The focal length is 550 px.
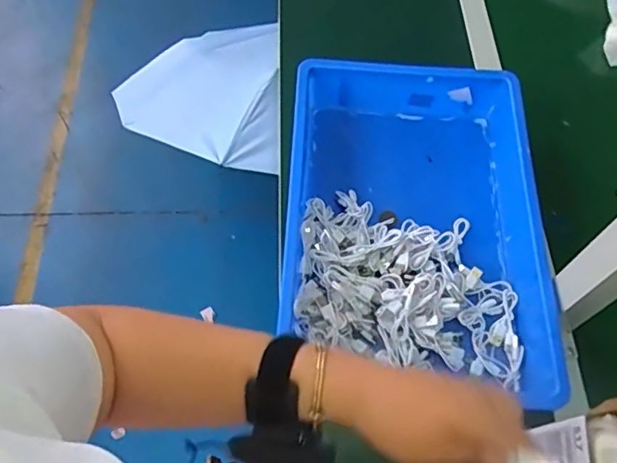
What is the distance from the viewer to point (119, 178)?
1.705 m

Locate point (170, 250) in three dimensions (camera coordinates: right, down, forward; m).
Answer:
(-0.423, 0.057, 1.717)

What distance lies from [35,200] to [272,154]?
1.001 metres

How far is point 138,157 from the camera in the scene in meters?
1.641

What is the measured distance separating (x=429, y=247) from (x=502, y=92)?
0.257 meters

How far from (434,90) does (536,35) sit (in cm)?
43.9

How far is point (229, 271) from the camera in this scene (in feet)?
5.447

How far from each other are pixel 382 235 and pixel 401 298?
88 millimetres

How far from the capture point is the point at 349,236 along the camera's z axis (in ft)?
2.231

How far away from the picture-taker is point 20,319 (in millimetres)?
312

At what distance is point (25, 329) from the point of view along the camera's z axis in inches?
12.05

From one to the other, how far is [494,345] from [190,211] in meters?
1.157

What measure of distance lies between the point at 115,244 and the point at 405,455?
155.3 cm

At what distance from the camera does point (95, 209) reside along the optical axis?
1.709 meters

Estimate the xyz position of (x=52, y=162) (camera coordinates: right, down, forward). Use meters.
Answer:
(-0.776, -0.208, 1.705)

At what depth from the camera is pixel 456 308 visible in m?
0.629

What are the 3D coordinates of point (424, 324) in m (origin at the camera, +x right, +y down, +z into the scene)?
(0.131, 0.105, 0.621)

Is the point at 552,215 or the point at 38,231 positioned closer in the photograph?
the point at 552,215

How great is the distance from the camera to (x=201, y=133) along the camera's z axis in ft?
3.301

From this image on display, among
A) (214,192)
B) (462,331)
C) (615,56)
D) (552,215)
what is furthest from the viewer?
(214,192)

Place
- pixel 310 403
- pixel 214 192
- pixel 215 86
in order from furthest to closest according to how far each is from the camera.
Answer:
pixel 214 192, pixel 215 86, pixel 310 403

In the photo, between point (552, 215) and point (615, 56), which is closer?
point (552, 215)

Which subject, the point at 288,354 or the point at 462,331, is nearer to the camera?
the point at 288,354
